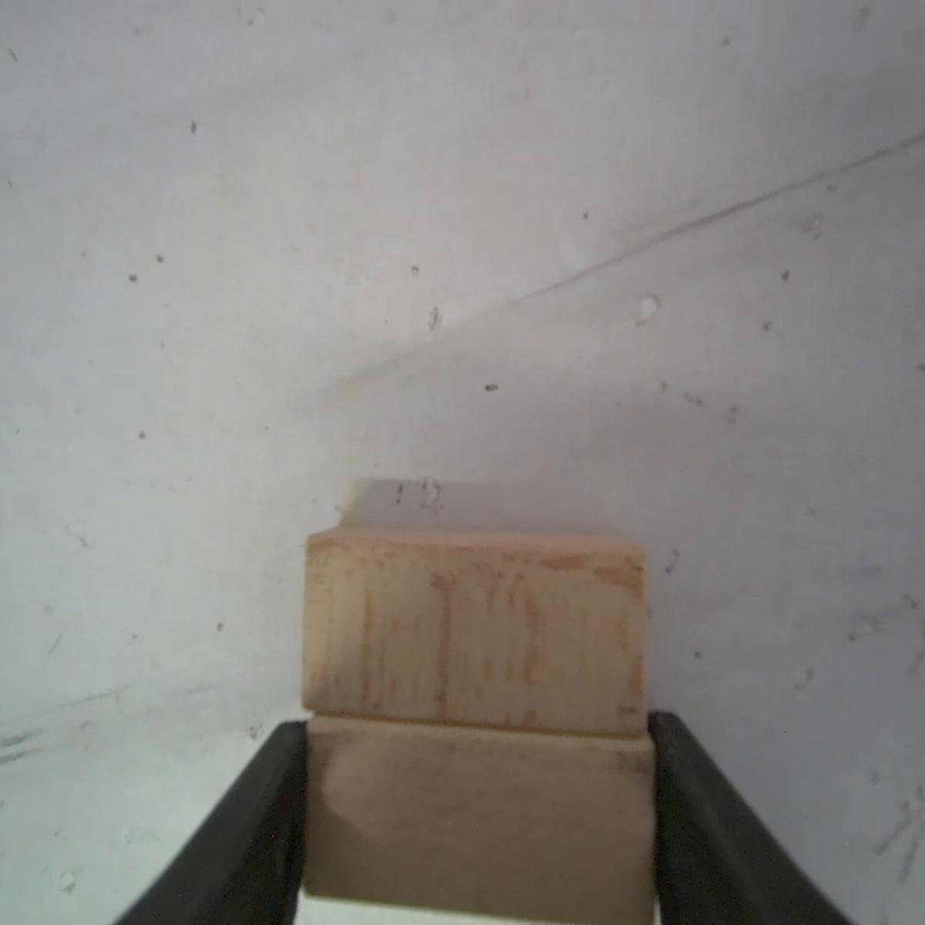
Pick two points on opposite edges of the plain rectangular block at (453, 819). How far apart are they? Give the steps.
Actual size ≈ 5.5 cm
Edge pixels: (306, 813), (654, 829)
Size in pixels = √((654 - 306)² + (829 - 813)²) = 348 px
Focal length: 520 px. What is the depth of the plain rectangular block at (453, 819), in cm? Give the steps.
Distance = focal length · actual size / size in pixels = 520 · 5.5 / 348 = 8.2 cm
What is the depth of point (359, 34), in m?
0.110
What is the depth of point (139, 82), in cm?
11.6
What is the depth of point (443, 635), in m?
0.083
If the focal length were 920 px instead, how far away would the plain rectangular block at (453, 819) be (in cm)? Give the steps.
Distance = focal length · actual size / size in pixels = 920 · 5.5 / 348 = 14.5 cm
